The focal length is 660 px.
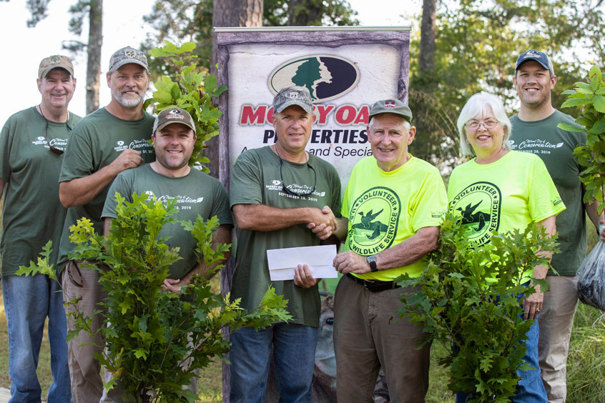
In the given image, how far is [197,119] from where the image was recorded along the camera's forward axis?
4234mm

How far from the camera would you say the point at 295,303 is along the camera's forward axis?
3945mm

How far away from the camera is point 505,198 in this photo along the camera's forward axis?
3.63 metres

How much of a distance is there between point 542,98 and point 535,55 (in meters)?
0.28

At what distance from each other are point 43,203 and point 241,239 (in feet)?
5.05

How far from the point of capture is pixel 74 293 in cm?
408

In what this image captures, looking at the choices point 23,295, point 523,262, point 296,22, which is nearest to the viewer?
point 523,262

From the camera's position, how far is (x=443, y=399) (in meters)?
6.21

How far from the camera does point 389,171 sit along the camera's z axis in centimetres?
387

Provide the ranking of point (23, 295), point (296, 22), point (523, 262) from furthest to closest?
point (296, 22)
point (23, 295)
point (523, 262)

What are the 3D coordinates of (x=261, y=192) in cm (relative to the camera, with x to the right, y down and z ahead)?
(-24, -5, 395)

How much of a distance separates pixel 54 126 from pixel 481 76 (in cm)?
1839

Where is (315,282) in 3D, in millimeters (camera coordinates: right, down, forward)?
(75, 487, 3991)

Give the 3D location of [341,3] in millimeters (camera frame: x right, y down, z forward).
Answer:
(731, -3722, 12449)

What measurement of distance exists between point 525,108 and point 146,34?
490 inches

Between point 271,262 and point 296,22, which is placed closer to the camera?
point 271,262

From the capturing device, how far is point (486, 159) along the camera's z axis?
381 centimetres

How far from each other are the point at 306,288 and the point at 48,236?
76.0 inches

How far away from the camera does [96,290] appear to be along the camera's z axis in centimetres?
406

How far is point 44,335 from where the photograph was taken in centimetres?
892

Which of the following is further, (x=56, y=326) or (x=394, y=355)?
(x=56, y=326)

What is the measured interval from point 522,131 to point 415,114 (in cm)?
778

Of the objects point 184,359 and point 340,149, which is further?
point 340,149
